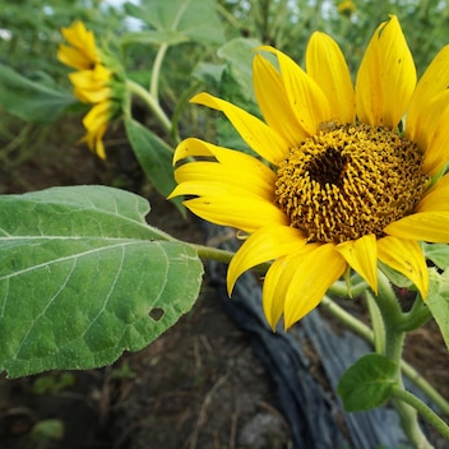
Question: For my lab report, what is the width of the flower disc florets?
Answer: ~61 mm

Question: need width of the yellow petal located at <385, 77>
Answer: ~24 mm

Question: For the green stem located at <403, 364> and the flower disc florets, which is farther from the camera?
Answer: The green stem

